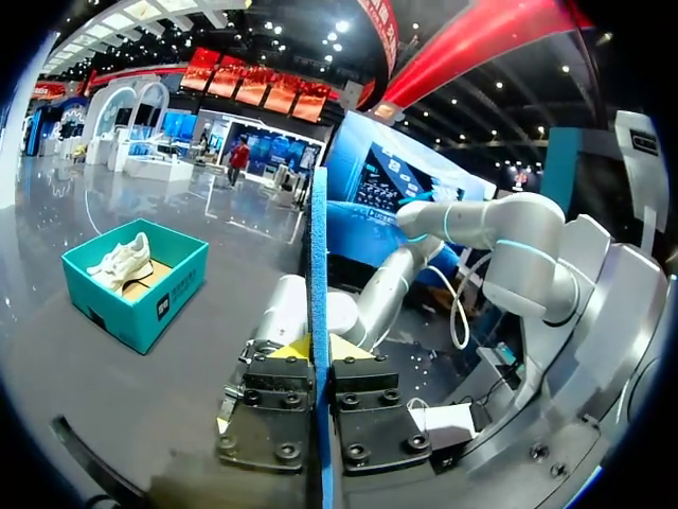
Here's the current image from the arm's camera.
Compute the depth difference, the spot at pixel column 360, row 98 minus the spot at pixel column 338, row 366. (Unit: cm) Just the number. 547
Which is closer to the camera if you compare the spot at pixel column 212, row 138 and the spot at pixel column 439, row 364? spot at pixel column 439, row 364
The spot at pixel column 372, row 141 — depth, in cm? Just the number. 188
Which one is more in the foreground, the spot at pixel column 177, row 151 or the spot at pixel column 435, row 357? spot at pixel column 435, row 357
